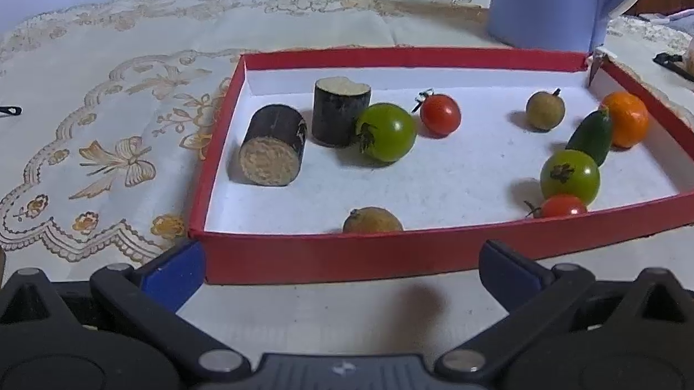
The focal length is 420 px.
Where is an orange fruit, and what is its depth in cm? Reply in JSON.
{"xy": [628, 112], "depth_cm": 24.9}
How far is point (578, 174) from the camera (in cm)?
19.2
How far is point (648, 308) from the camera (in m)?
0.072
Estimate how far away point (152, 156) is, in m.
0.249
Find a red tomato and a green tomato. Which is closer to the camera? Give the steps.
Red tomato: pixel (439, 112), depth ≈ 26.4 cm
Green tomato: pixel (383, 129), depth ≈ 23.1 cm
Comparison: 23.1 < 26.4
Answer: green tomato
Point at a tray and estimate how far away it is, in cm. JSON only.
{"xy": [461, 189], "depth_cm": 22.7}
